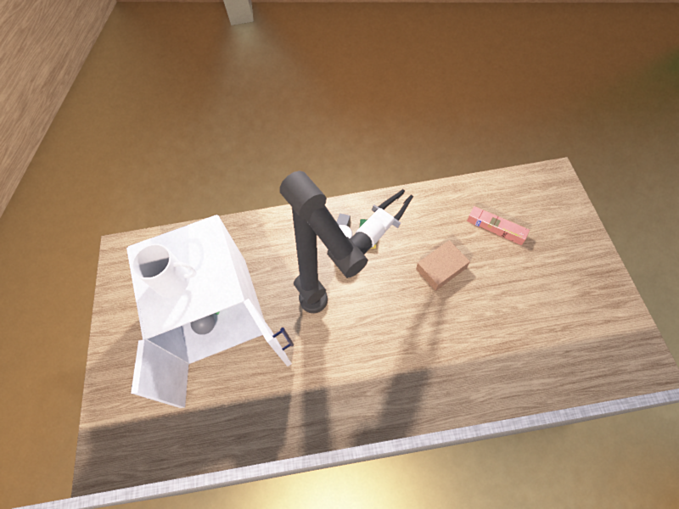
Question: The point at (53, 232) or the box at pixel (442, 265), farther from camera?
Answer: The point at (53, 232) is farther.

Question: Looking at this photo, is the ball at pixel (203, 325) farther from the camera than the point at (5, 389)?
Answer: no

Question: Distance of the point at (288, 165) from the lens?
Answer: Its depth is about 2.52 m.

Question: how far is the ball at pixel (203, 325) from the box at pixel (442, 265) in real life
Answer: Close to 0.73 m.

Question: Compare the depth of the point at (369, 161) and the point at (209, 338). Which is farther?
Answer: It's the point at (369, 161).

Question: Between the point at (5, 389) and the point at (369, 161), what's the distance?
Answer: Around 2.21 m, point to point.

